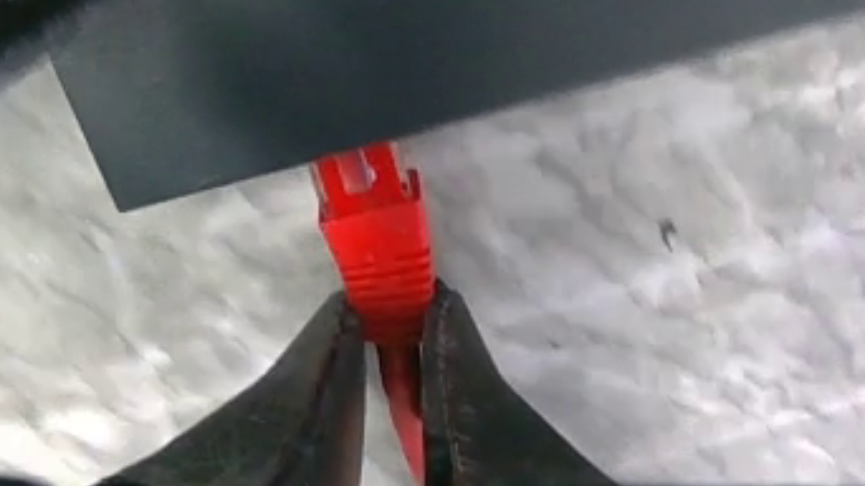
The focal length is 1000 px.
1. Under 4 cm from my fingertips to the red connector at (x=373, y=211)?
Yes
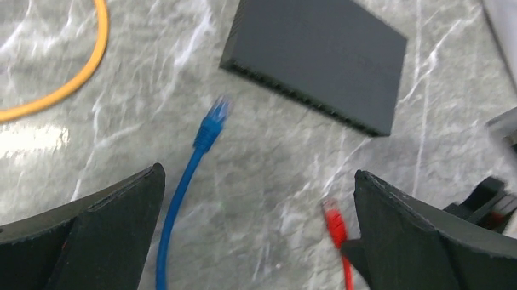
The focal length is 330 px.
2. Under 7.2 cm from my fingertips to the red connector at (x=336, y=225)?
No
